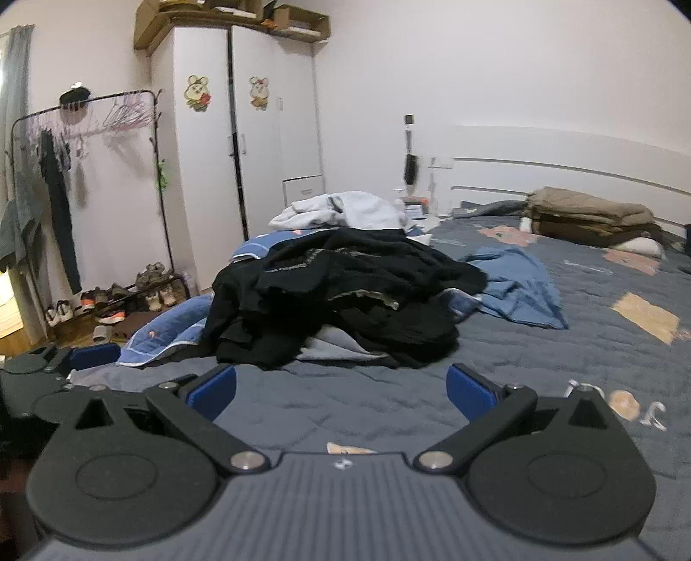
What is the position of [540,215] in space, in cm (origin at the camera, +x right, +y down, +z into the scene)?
(84.5, -31.3, 115.5)

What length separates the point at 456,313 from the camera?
0.584 m

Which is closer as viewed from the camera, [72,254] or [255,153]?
[72,254]

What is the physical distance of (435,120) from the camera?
1703 millimetres

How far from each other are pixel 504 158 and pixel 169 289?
86.33 inches

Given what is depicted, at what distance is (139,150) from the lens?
5.668 ft

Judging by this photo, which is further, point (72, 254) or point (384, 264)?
point (72, 254)

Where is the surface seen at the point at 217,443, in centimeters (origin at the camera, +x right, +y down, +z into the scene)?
(-2.7, 3.4, 6.0)

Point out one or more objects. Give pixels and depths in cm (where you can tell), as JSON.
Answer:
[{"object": "blue garment", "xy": [514, 280], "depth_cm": 65.3}, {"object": "shoe rack", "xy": [121, 297], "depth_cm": 165.9}, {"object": "grey quilted bed", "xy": [540, 367], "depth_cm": 43.9}, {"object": "clothes rack", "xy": [82, 129]}, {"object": "white garment", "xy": [345, 211], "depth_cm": 114.8}, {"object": "white wardrobe", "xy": [233, 142], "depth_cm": 183.1}]

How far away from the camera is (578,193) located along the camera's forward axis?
107.3 cm

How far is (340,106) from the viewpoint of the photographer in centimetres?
212.5

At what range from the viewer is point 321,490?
4.8cm

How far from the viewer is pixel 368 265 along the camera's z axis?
509 millimetres

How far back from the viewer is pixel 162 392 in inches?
3.08

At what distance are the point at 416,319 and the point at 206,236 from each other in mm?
1721

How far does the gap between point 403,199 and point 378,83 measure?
84.4cm

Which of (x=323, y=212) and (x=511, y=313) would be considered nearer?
(x=511, y=313)

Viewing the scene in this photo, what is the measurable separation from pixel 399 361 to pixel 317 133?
90.74 inches
